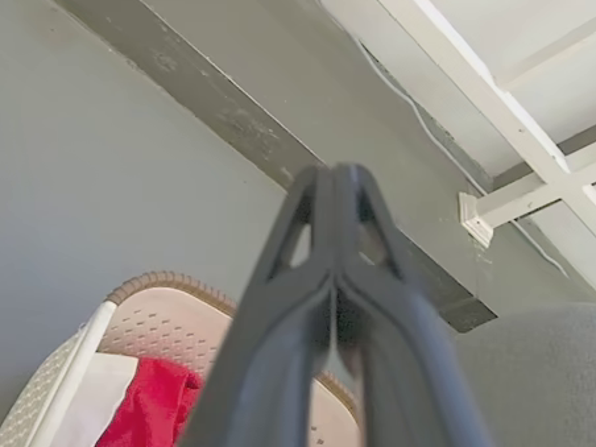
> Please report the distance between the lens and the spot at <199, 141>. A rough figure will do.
75 cm
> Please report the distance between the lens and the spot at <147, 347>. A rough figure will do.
54 cm
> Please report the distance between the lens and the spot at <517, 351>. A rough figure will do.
68 cm
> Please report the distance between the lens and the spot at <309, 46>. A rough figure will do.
90 cm
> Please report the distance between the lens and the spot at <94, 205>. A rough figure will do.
61 cm
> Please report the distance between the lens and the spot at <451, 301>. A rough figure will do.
95 cm
